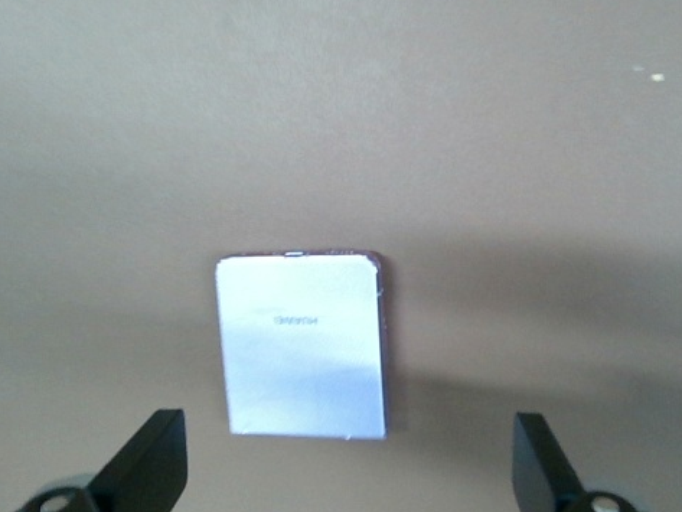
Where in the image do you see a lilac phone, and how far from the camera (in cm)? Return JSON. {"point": [302, 346], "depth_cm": 26}
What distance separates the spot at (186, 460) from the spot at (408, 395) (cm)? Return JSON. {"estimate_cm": 13}
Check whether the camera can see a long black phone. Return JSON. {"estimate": false}
